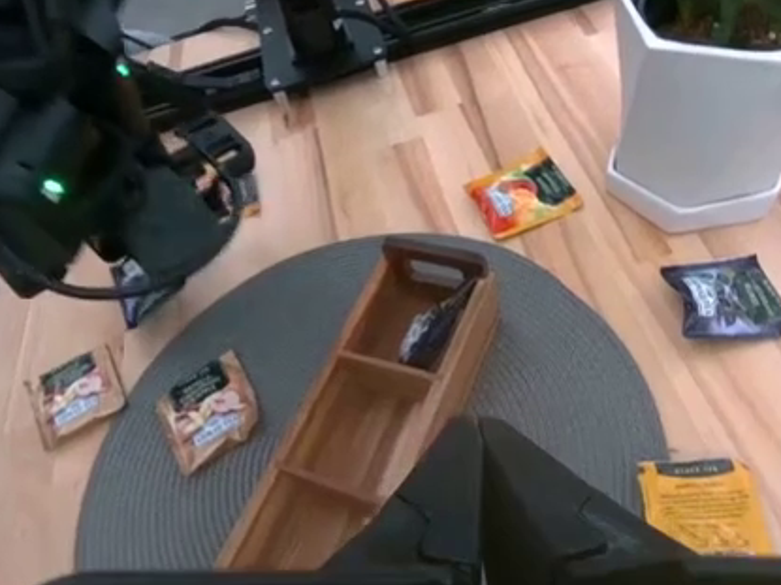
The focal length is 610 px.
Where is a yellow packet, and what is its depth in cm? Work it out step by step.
Pixel: (702, 508)
Endpoints: (644, 506), (761, 506)
Span in pixels = 761 - 644 = 117 px
Actual span: about 6.1 cm
Depth = focal length * actual span / span in pixels = 610 * 6.1 / 117 = 31.8 cm
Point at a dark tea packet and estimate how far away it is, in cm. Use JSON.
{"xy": [431, 326], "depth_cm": 36.8}
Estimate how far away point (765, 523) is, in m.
0.319
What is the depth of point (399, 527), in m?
0.066
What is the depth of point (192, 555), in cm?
36.9
